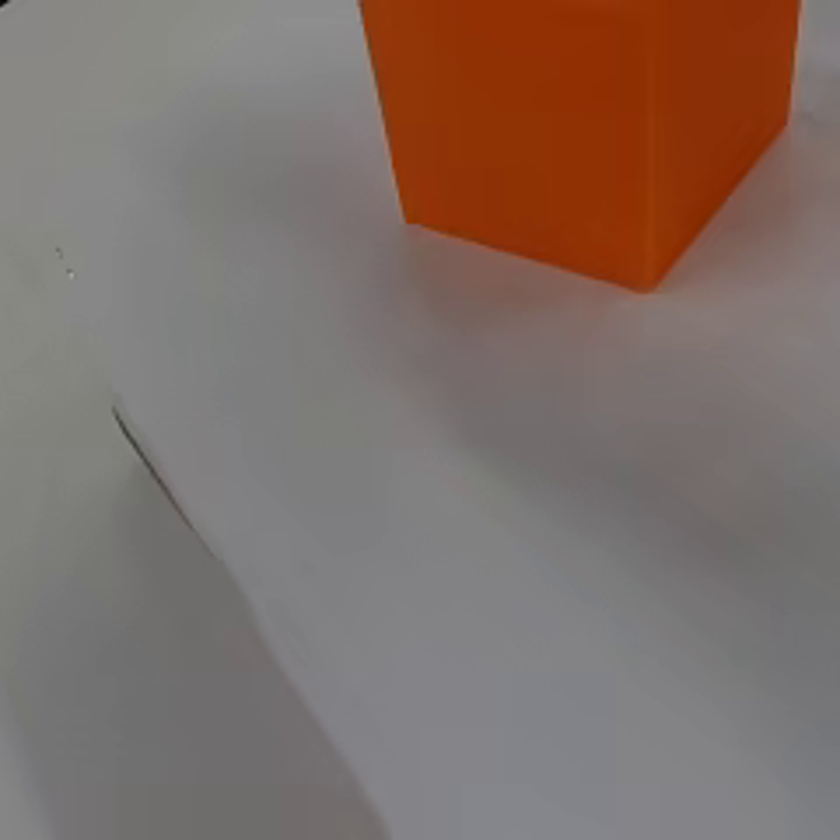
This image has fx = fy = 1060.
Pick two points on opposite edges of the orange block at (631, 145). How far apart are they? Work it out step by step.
True size ≈ 12.1 cm
Edge pixels: (390, 145), (771, 145)
Size in pixels = 771 - 390 = 381 px
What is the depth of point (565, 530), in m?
0.274
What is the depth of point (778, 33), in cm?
32.0
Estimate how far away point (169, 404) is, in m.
0.342
